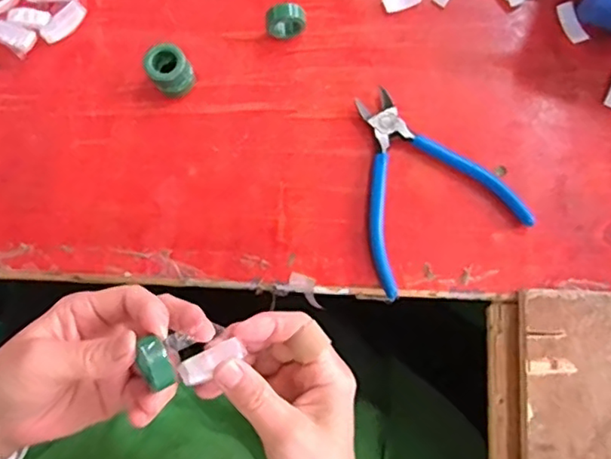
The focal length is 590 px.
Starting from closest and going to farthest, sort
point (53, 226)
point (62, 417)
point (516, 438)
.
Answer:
point (62, 417) → point (516, 438) → point (53, 226)

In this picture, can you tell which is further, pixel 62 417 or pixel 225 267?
pixel 225 267

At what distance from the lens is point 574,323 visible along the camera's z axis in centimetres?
40.2

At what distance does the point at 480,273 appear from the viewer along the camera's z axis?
426 mm

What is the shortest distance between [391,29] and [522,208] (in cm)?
17.4

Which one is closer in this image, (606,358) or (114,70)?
(606,358)

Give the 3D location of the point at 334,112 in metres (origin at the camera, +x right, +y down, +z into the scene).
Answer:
(0.022, -0.090, 0.451)

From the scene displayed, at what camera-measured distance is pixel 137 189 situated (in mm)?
445

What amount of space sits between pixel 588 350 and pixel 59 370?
1.100 ft

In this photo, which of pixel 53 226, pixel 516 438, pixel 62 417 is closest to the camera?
pixel 62 417

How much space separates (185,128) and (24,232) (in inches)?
5.63

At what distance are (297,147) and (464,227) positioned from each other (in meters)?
0.138

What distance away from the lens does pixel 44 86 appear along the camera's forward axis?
1.519 feet

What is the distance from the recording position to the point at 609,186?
43.7cm

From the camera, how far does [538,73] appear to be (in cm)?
45.9

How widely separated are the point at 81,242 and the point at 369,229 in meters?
0.213

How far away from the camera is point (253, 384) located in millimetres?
336

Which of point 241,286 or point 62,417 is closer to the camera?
point 62,417

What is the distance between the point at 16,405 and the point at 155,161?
0.655ft

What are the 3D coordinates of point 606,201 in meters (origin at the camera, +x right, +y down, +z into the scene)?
(0.223, -0.021, 0.435)

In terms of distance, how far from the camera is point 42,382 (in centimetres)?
31.8

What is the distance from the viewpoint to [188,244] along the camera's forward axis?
0.434 metres

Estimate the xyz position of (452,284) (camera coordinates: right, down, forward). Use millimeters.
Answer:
(106, 40, 424)
